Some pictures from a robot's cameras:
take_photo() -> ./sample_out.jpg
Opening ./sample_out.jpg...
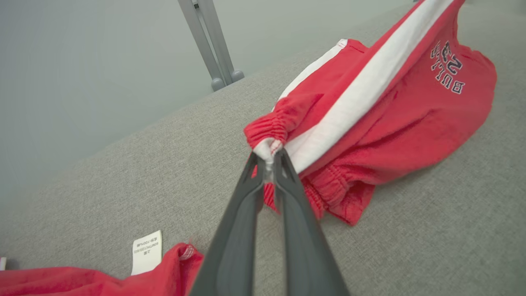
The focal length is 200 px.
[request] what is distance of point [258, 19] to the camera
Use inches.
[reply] 23.2 inches.
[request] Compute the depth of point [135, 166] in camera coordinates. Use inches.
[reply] 10.0 inches.
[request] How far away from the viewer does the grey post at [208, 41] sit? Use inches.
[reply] 22.3 inches.
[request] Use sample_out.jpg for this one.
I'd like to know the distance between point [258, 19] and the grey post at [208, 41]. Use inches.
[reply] 6.5 inches.
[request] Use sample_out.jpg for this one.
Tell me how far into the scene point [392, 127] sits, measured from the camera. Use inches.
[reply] 5.7 inches.
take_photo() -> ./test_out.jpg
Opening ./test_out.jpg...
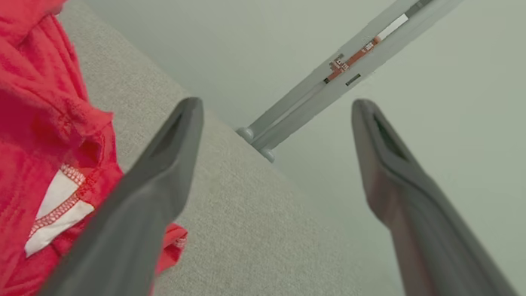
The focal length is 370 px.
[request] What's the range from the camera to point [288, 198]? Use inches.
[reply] 19.2 inches.
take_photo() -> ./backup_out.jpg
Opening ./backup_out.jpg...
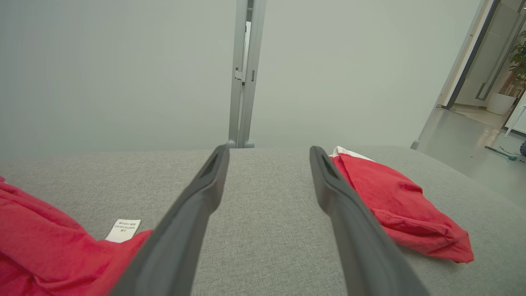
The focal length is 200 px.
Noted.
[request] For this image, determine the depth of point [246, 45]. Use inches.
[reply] 25.1 inches.
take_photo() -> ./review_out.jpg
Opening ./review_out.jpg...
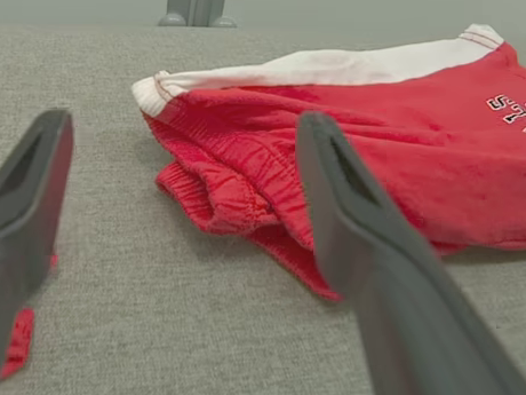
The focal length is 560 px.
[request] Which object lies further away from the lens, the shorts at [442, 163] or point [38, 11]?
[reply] Point [38, 11].
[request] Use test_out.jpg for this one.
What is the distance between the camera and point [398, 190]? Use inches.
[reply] 3.1 inches.
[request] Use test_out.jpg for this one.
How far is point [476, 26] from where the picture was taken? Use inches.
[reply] 26.5 inches.
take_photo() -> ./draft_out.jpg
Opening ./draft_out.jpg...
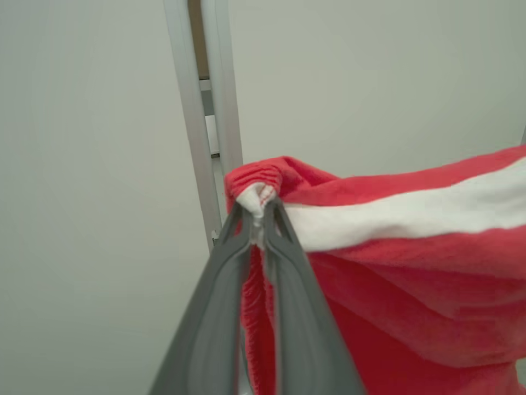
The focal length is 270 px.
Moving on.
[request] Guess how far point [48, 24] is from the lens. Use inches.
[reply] 11.6 inches.
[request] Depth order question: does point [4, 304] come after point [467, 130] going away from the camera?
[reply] No.
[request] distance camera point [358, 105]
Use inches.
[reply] 20.5 inches.
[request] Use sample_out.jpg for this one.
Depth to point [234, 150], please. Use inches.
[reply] 9.2 inches.
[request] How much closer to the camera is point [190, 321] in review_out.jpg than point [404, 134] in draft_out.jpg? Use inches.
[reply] 15.1 inches.
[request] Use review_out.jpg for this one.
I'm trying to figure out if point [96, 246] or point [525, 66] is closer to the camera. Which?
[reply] Point [96, 246].
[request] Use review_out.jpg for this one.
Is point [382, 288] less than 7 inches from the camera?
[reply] Yes.
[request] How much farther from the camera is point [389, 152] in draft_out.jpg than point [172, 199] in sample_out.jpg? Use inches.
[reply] 15.6 inches.
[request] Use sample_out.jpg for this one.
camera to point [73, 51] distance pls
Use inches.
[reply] 16.7 inches.
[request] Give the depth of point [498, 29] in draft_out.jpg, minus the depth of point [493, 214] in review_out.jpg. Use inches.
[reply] 13.0 inches.
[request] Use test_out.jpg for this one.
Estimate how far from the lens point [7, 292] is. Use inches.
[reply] 7.2 inches.
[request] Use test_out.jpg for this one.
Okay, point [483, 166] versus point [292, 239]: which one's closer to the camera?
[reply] Point [292, 239].
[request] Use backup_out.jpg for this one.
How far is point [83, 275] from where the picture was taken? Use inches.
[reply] 6.5 inches.
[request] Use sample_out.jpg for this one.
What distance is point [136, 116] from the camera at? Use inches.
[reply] 22.8 inches.
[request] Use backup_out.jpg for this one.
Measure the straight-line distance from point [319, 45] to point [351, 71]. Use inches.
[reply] 7.2 inches.
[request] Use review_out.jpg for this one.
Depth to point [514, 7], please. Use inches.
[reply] 34.7 inches.
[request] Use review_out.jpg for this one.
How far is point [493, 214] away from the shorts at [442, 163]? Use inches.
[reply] 1.2 inches.
